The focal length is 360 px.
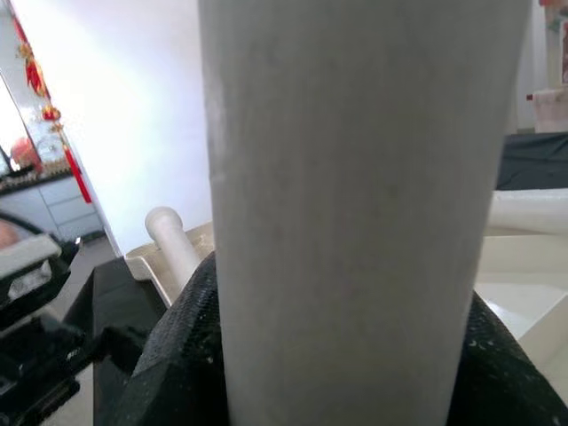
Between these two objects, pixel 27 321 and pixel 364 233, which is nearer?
pixel 364 233

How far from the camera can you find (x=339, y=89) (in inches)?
1.67

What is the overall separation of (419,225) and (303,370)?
0.087 feet

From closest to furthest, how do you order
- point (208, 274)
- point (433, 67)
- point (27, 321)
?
point (433, 67), point (208, 274), point (27, 321)

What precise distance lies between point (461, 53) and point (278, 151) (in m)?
0.025

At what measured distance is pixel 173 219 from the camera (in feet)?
1.536

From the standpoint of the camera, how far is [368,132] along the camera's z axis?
0.044 metres

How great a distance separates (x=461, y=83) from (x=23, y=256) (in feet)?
0.698

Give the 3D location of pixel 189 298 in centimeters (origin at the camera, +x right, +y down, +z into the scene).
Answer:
(-1.7, 1.6, 6.7)

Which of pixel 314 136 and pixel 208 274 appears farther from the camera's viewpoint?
pixel 208 274

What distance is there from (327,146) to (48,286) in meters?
0.208

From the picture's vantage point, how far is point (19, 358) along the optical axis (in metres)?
0.197

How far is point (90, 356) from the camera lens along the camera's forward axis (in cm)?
22.7

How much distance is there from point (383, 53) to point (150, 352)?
57 mm

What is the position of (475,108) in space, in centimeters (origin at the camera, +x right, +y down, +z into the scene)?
(2.4, -1.3, 4.6)

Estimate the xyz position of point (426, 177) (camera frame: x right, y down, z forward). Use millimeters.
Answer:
(18, -4, 47)

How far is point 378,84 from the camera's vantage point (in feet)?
0.138

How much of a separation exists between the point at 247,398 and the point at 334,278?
0.077 ft

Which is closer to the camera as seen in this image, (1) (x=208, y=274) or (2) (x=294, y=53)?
(2) (x=294, y=53)

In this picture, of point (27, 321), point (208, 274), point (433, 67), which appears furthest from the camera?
point (27, 321)

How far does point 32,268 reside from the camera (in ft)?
0.617

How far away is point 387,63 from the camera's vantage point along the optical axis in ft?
0.136

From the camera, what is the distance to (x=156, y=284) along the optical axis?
0.431 metres
